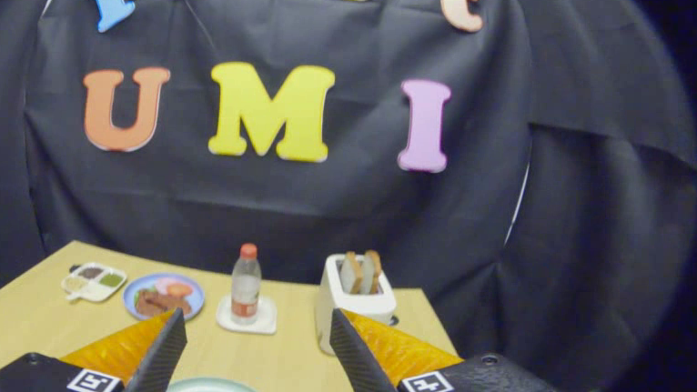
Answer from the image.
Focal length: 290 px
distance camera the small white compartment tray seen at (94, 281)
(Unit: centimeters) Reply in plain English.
The small white compartment tray seen at (94, 281) is at a depth of 49.8 cm.
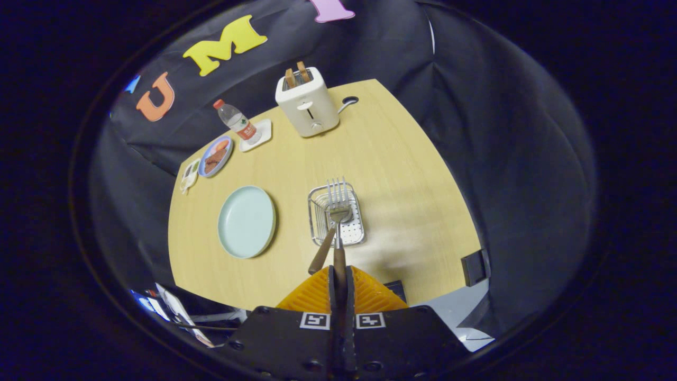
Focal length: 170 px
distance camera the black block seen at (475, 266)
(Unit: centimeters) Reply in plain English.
The black block seen at (475, 266) is at a depth of 21.1 cm.
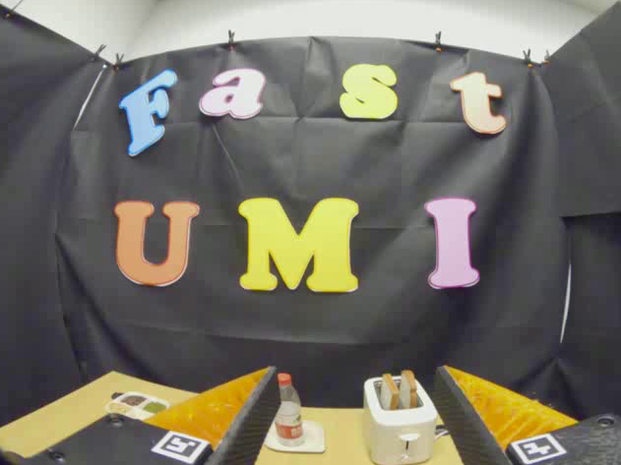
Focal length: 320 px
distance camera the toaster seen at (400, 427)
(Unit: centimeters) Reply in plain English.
The toaster seen at (400, 427) is at a depth of 43.1 cm.
